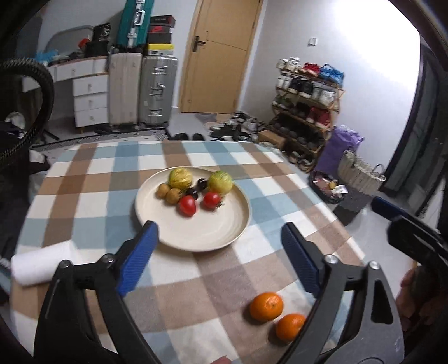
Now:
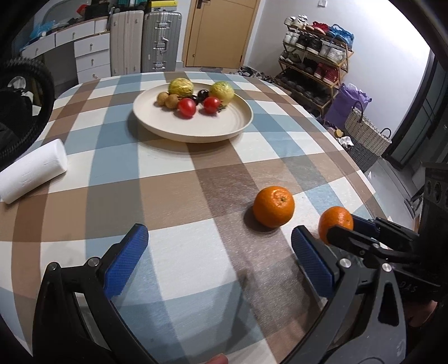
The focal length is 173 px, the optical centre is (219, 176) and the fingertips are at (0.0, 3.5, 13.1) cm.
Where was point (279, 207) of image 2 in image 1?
[271, 311]
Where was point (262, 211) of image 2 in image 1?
[257, 314]
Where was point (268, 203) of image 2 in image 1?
[262, 309]
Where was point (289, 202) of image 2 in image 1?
[278, 305]
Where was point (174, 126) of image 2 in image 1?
[177, 230]
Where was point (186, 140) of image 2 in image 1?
[191, 250]
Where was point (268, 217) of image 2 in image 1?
[262, 317]
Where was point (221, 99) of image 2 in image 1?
[220, 194]
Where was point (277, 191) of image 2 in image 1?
[269, 300]
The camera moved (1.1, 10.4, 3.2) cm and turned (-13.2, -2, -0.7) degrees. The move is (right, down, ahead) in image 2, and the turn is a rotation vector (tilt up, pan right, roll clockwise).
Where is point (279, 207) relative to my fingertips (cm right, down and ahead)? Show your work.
Same point in image 1: (271, 311)
Lens distortion: too large to triangulate
Depth by eye ≈ 16.9 cm
Right of the camera ≈ 6.2 cm
Down from the camera ≈ 3.2 cm
Offset = (right, down, depth) − fingertips = (6.2, 3.2, 16.9) − (0.0, 3.5, 13.1) = (6.2, -0.3, 3.8) cm
Would the fingertips close on that exact spot? no
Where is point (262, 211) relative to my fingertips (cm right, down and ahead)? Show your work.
Same point in image 1: (257, 314)
Lens distortion: too large to triangulate
Depth by eye ≈ 17.6 cm
Right of the camera ≈ 4.5 cm
Down from the camera ≈ 3.7 cm
Offset = (right, down, depth) − fingertips = (4.5, 3.7, 17.6) − (0.0, 3.5, 13.1) = (4.5, 0.2, 4.5) cm
Would the fingertips close on that exact spot? no
